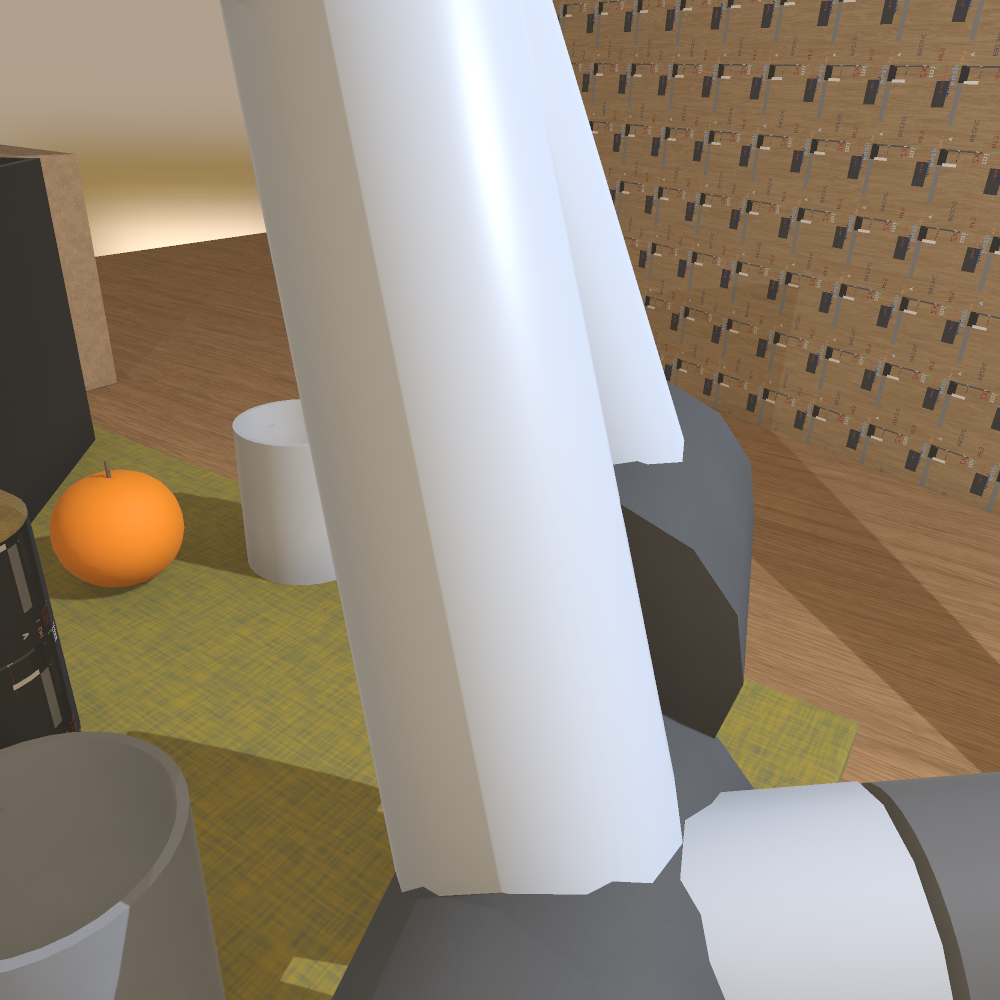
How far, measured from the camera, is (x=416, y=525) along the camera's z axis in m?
0.15

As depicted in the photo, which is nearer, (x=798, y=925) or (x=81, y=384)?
(x=798, y=925)

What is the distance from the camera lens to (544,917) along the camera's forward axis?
0.14 metres

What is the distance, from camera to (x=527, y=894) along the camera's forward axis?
0.15 metres

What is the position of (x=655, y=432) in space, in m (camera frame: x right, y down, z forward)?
(0.039, -0.017, 0.204)

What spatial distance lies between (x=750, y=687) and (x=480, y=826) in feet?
1.04

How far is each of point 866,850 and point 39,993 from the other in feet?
0.58

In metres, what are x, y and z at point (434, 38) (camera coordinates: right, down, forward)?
(-0.012, -0.084, 0.148)

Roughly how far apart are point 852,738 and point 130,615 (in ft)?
1.29

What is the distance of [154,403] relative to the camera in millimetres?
2861

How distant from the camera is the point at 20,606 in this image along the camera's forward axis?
324 millimetres

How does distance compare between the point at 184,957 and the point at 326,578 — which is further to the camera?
the point at 326,578

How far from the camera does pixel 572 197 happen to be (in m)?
0.18

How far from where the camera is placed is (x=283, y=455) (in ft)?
1.52

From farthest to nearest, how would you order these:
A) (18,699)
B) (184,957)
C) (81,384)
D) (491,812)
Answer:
1. (81,384)
2. (18,699)
3. (184,957)
4. (491,812)

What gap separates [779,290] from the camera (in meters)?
2.71

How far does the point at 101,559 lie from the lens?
45.9cm

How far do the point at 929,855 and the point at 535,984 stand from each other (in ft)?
0.27

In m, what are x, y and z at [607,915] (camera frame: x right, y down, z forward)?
(0.019, 0.074, 0.146)

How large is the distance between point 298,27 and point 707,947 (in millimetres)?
185

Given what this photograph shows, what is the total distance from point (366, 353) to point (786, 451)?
2.73m

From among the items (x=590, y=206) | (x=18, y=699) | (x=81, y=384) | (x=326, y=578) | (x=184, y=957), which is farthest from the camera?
(x=81, y=384)
